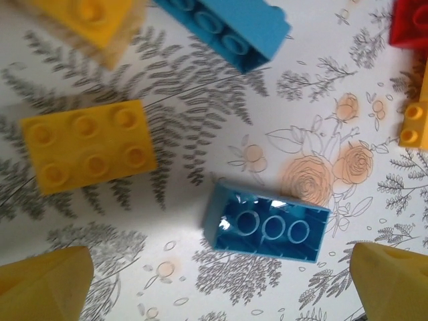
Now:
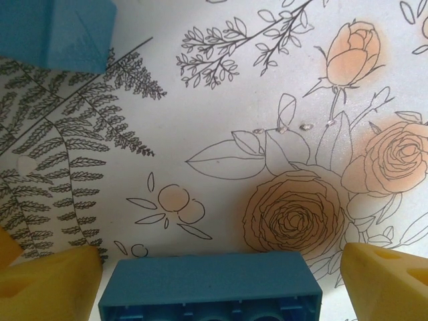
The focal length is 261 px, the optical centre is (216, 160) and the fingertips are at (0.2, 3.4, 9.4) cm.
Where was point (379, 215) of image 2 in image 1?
[345, 194]
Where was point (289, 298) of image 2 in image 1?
[314, 212]
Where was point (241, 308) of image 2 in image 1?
[289, 212]
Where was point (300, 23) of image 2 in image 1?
[330, 86]
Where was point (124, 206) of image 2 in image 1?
[225, 150]
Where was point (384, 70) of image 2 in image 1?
[357, 119]
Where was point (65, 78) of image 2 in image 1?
[224, 69]
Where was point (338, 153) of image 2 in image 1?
[333, 153]
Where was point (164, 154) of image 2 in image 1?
[257, 126]
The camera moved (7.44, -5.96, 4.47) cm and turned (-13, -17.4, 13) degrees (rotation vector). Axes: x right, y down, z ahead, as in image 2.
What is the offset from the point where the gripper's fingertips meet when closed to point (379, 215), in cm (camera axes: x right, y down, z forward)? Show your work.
In image 1: (345, 194)
Lens distortion: small
Corrected for the turn = (345, 194) rotated by (13, 17.4, -13) degrees = (466, 87)
Disparity in y = 87 - 215 = -128 px
Pixels from centre = 87 - 160 = -73 px
Depth = (focal length * move down - pixels from centre * move ahead) / disparity = (261 * (-5.96) - (-73) * 4.47) / (-128) = (-1555.56 - (-326.31)) / (-128) = -1229.25 / (-128) = 9.6 cm
Right of the camera = (x - centre x) * depth / focal length = (379 - 216) * 9.6 / 261 = 6.0 cm
Down from the camera = (y - centre y) * depth / focal length = (215 - 160) * 9.6 / 261 = 2.0 cm
From the fingertips = (right, down, depth) - fingertips = (6.0, 2.0, 9.6) - (0.2, 3.4, 9.4) = (5.8, -1.4, 0.2) cm
Between the fingers? no
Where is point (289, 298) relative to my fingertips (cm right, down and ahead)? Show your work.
In image 1: (314, 212)
Lens distortion: small
Corrected for the turn = (314, 212) rotated by (13, 17.4, -13) degrees = (422, 119)
Disparity in y = 119 - 298 = -179 px
Pixels from centre = 119 - 160 = -41 px
Depth = (focal length * move down - pixels from centre * move ahead) / disparity = (261 * (-5.96) - (-41) * 4.47) / (-179) = (-1555.56 - (-183.27)) / (-179) = -1372.29 / (-179) = 7.7 cm
Right of the camera = (x - centre x) * depth / focal length = (289 - 216) * 7.7 / 261 = 2.2 cm
Down from the camera = (y - centre y) * depth / focal length = (298 - 160) * 7.7 / 261 = 4.1 cm
From the fingertips = (right, down, depth) - fingertips = (2.2, 4.1, 7.7) - (0.2, 3.4, 9.4) = (2.0, 0.7, -1.7) cm
Between the fingers? maybe
